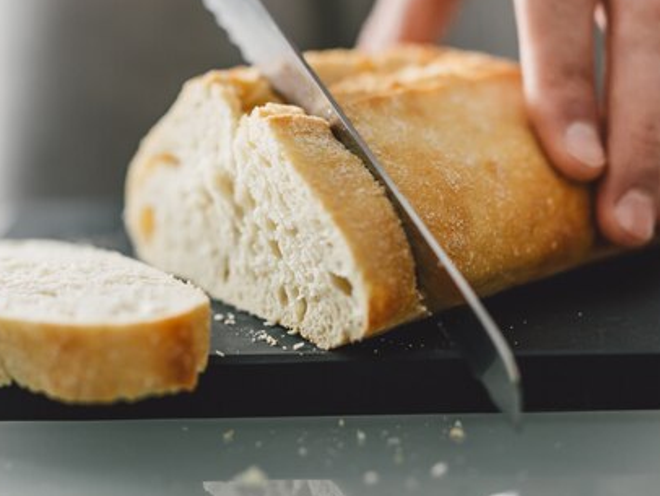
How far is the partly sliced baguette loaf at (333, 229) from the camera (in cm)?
40.0
